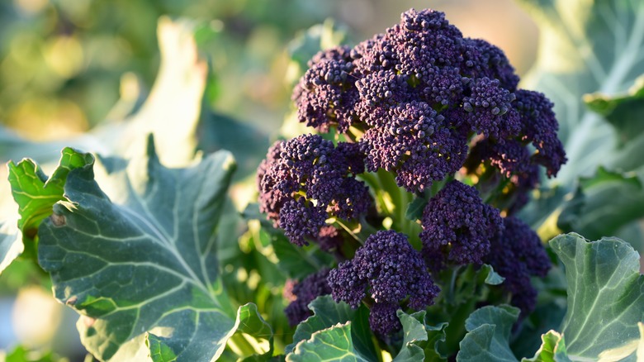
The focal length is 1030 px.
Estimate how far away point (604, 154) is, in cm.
56.8
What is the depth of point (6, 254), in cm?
42.1
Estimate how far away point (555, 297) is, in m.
0.488
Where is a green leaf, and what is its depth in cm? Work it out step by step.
Position in the image: (142, 254)
Edge pixels: (122, 160), (162, 350)
Size in pixels = sqrt((162 - 122)^2 + (350 - 160)^2) = 194 px
Real size: about 8.4 cm
Depth = focal length * real size / size in pixels = 1030 * 8.4 / 194 = 44.6 cm
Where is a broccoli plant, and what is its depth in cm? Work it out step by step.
Position in the image: (421, 160)
Edge pixels: (394, 349), (414, 11)
Size in pixels = sqrt((414 - 394)^2 + (349 - 11)^2) = 339 px
Real size: about 13.6 cm
Depth = focal length * real size / size in pixels = 1030 * 13.6 / 339 = 41.3 cm
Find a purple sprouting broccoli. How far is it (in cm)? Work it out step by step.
Position in the image: (427, 101)
Edge pixels: (303, 78), (556, 126)
Size in pixels = sqrt((556 - 303)^2 + (126 - 78)^2) = 258 px
Real size: about 10.3 cm
Depth = focal length * real size / size in pixels = 1030 * 10.3 / 258 = 41.1 cm
